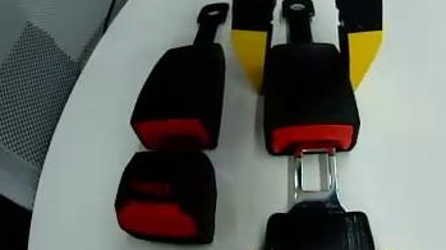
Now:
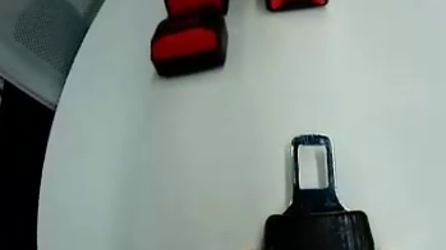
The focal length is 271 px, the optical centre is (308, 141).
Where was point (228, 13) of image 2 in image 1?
[226, 137]
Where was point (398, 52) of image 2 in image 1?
[444, 219]
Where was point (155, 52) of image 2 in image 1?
[126, 220]
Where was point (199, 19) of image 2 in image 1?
[180, 184]
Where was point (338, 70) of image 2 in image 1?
out of view
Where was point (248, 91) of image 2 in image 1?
out of view
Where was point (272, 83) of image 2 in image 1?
out of view
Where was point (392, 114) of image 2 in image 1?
out of view
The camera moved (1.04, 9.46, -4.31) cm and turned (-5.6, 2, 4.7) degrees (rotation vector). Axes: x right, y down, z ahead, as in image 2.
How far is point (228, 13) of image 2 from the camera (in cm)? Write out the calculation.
Same point in image 1: (226, 137)
Lens distortion: too large to triangulate
Depth ≈ 20.4 cm
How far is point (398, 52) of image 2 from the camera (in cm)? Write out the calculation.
Same point in image 1: (444, 219)
Lens distortion: too large to triangulate
Depth ≈ 19.3 cm
